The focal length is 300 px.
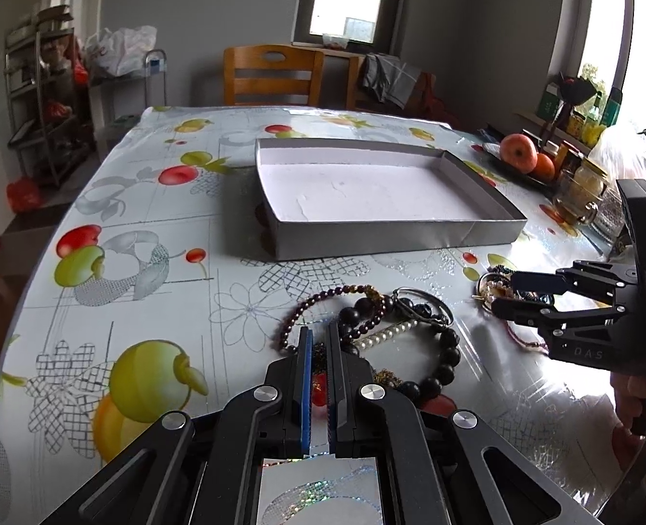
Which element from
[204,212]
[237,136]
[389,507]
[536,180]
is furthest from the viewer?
[536,180]

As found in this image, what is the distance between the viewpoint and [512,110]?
3.249ft

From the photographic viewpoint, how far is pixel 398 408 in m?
0.072

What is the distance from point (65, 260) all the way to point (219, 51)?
1.271 metres

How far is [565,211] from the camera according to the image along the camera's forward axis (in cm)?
41.9

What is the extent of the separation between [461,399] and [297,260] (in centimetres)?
16.2

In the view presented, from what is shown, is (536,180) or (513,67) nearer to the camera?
(536,180)

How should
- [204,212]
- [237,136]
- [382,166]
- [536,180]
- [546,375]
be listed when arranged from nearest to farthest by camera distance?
[546,375] < [204,212] < [382,166] < [237,136] < [536,180]

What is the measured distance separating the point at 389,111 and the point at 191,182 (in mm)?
1196

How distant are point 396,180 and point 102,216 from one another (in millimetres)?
365

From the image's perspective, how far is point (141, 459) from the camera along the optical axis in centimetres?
4.9

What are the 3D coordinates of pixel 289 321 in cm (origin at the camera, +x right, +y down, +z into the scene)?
(-2.2, 3.8, 19.0)

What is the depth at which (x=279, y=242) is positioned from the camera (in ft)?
0.726

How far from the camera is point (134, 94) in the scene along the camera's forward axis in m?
1.004

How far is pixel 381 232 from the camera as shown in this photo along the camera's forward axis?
0.789 ft

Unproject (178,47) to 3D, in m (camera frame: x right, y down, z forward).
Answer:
(-0.636, -0.951, 0.941)

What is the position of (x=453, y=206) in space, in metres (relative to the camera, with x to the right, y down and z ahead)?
(0.169, -0.072, 0.356)

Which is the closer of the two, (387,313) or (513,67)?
(387,313)

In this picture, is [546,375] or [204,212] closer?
[546,375]

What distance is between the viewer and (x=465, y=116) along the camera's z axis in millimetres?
1288

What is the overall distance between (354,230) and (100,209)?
0.272 m

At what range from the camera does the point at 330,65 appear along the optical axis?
114.4 centimetres

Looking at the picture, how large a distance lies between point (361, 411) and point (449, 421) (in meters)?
0.025
